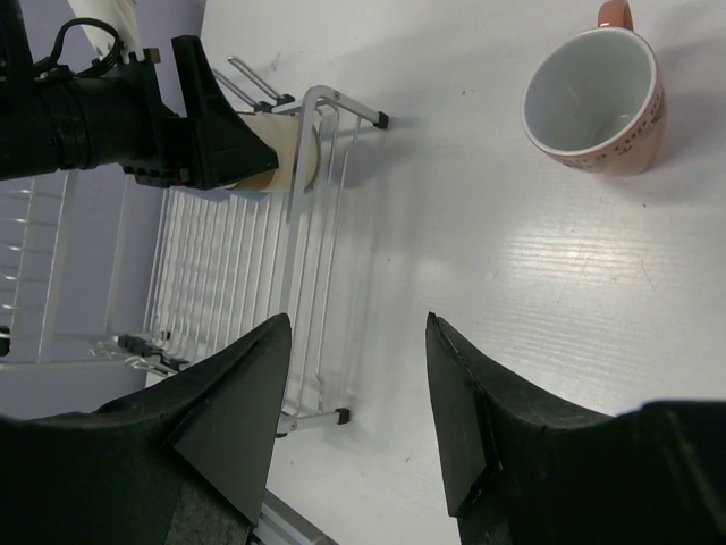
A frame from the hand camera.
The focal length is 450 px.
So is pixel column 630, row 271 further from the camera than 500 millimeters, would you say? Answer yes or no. No.
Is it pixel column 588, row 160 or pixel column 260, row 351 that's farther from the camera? Pixel column 588, row 160.
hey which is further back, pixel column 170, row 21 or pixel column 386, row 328 Pixel column 170, row 21.
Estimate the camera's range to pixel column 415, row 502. About 376 millimeters.
